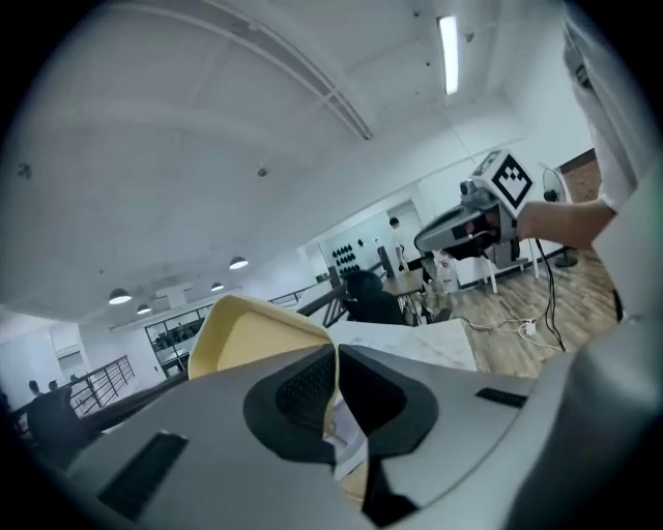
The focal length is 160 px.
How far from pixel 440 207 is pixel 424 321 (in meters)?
2.127

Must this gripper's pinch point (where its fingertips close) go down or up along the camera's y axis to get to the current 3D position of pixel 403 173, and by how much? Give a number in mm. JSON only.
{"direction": "up", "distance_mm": 1826}

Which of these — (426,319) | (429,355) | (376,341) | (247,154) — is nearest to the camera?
(429,355)

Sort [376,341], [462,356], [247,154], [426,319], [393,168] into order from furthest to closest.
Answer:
[393,168] → [247,154] → [426,319] → [376,341] → [462,356]

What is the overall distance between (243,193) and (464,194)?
4.025 metres

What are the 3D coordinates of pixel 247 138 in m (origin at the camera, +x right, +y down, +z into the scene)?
(-1.375, -2.056, 1.902)

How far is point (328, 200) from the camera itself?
11.180 ft

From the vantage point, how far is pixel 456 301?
2.198m

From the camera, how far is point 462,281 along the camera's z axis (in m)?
2.464

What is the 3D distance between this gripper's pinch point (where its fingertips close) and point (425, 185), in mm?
3373

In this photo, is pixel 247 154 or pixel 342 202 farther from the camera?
pixel 342 202

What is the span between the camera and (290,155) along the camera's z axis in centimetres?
269.8

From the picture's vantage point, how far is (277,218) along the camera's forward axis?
4234mm

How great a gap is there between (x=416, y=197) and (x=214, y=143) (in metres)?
4.762

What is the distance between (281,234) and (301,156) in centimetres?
216.5

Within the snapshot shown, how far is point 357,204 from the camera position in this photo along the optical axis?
3.127 m

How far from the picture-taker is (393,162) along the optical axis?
102.69 inches

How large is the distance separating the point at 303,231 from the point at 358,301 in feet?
10.900

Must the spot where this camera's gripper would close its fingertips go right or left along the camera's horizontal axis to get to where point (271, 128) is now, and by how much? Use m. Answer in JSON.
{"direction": "left", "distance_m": 0.989}

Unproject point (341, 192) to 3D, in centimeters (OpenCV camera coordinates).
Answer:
(18.1, -162.9, 323.0)

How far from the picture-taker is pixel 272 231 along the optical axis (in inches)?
173.81

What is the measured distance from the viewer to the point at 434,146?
217.5cm

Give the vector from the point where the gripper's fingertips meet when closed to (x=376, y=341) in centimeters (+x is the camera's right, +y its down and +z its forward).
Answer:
(23.7, 36.9, 70.6)

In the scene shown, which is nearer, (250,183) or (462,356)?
(462,356)

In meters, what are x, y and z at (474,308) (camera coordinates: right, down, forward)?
(2.004, 0.605, 1.727)

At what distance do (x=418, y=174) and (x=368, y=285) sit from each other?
108.97 inches

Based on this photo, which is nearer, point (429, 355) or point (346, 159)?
point (429, 355)
